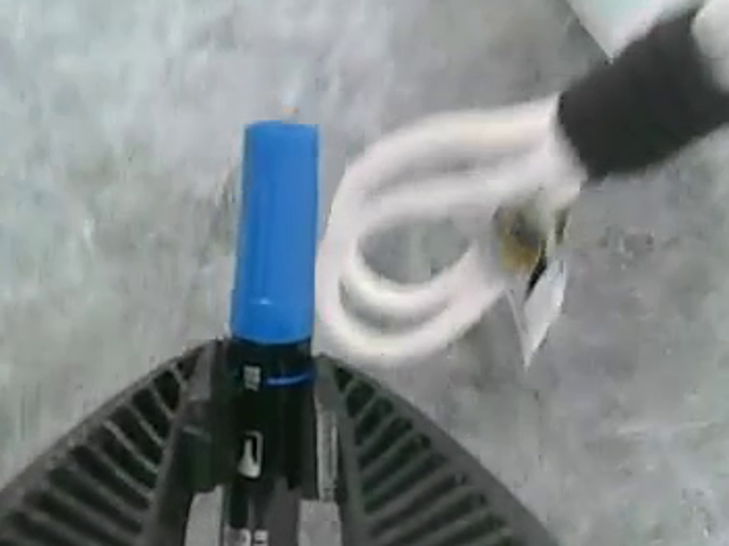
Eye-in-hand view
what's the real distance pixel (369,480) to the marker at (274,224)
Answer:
About 3.5 centimetres apart.
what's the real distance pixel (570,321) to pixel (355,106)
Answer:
About 8.7 centimetres apart.
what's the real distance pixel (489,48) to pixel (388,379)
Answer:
About 11.3 centimetres apart.
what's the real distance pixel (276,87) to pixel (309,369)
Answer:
About 16.0 centimetres apart.
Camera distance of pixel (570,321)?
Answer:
The depth is 26.7 centimetres.
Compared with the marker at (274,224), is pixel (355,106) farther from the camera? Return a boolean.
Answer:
true
